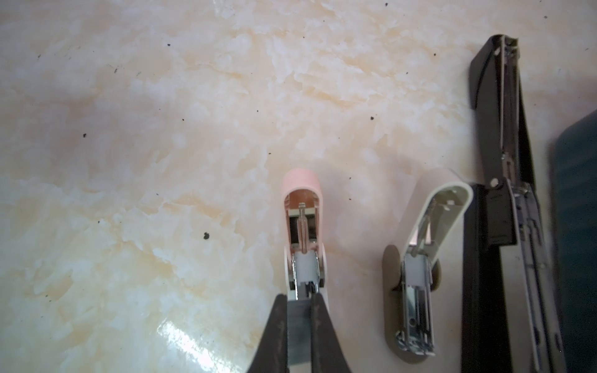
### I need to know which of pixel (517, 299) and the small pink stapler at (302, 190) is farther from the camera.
pixel (517, 299)

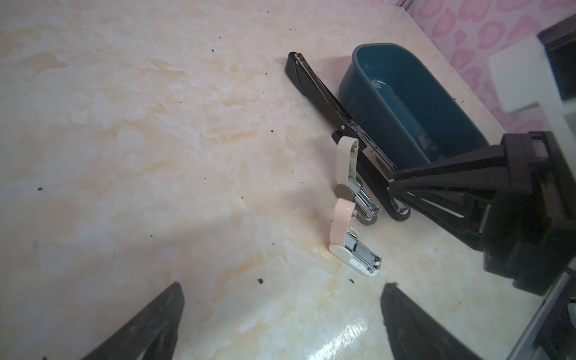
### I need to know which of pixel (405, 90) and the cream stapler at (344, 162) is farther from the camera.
pixel (405, 90)

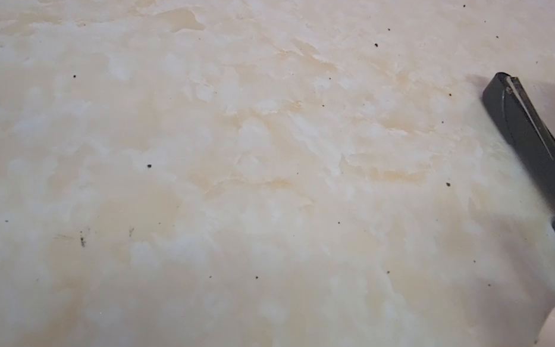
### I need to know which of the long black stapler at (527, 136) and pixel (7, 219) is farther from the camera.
long black stapler at (527, 136)

